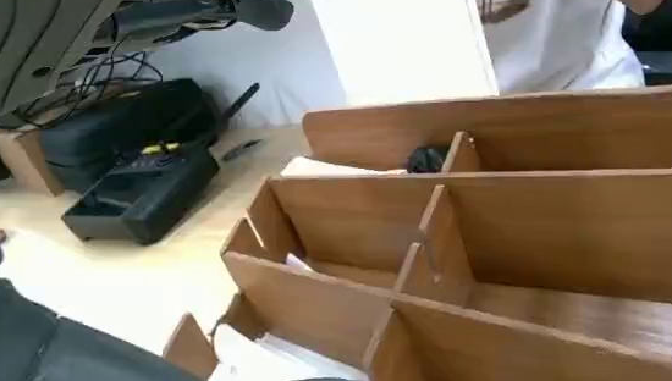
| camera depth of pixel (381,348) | 7.0 in. |
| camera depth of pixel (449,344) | 6.9 in. |
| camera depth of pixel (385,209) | 9.0 in. |
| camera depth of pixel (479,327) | 6.3 in. |
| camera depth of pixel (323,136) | 10.7 in. |
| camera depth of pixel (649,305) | 7.0 in. |
